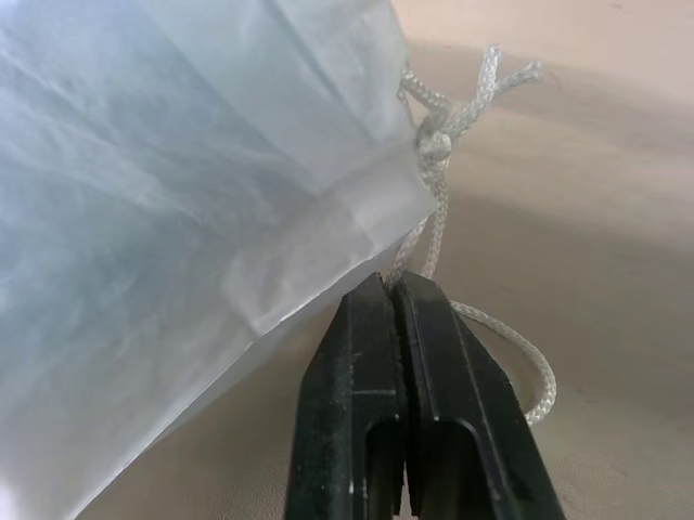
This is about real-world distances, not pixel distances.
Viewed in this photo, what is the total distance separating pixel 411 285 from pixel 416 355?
20 mm

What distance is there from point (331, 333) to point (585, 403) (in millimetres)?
59

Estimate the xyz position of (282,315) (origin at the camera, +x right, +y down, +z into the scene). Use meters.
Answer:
(-0.013, 0.011, 0.085)

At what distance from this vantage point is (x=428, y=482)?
64 millimetres

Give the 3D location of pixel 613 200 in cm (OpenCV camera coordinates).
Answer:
(8.3, -1.8, 13.5)

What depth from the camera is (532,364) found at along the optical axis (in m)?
0.10

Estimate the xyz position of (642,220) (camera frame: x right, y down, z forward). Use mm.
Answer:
(89, -12, 130)

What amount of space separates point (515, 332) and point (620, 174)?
80 millimetres

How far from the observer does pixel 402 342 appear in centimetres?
7.1

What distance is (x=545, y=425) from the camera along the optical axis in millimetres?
89

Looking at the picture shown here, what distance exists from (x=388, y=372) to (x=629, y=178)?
0.411 feet

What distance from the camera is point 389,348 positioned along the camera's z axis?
67 millimetres

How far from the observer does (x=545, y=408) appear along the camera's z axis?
9.1cm

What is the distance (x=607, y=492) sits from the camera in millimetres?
81

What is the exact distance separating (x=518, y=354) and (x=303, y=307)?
51 millimetres

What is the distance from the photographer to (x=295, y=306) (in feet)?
0.28

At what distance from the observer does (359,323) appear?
0.07 m
